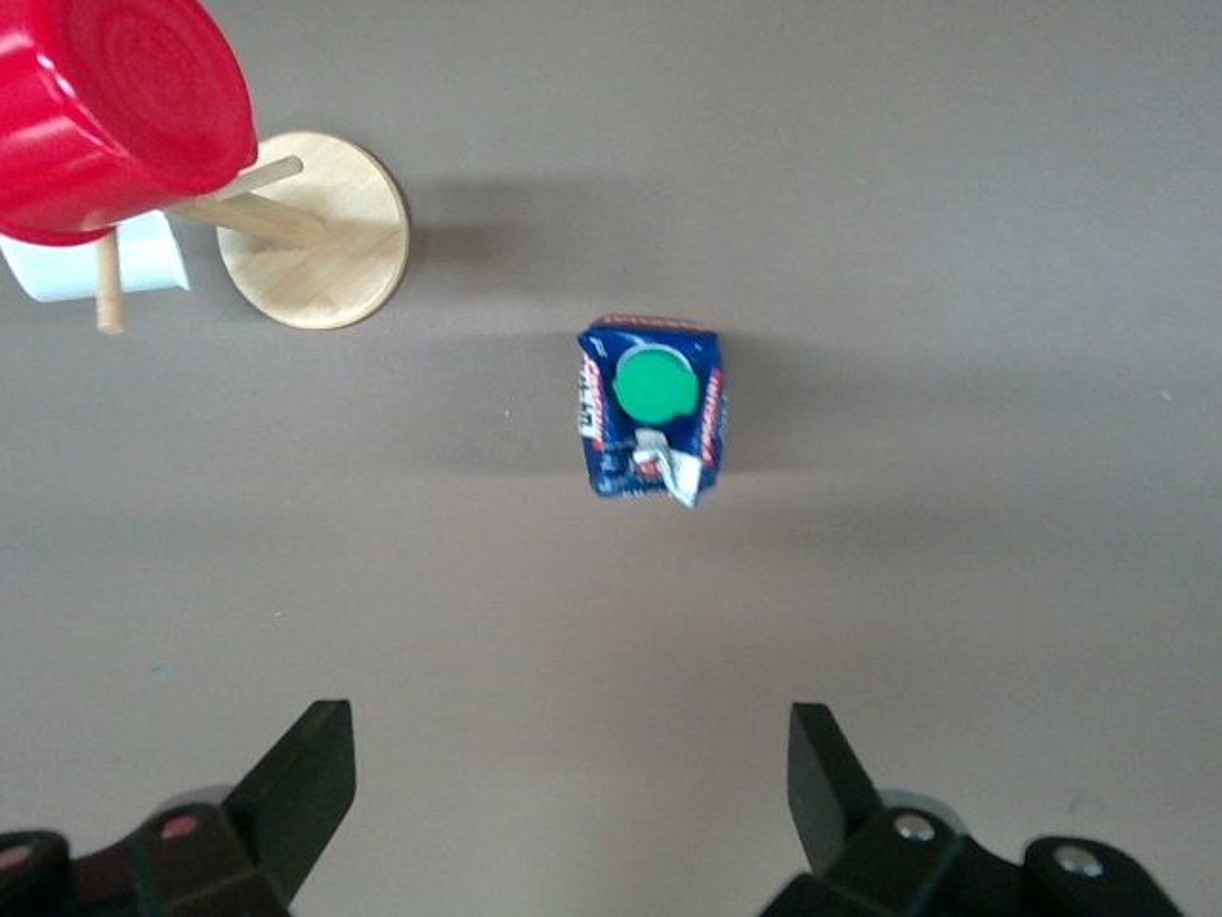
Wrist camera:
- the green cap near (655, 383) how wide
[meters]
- 0.036 meters
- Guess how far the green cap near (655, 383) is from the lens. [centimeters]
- 31.5 centimeters
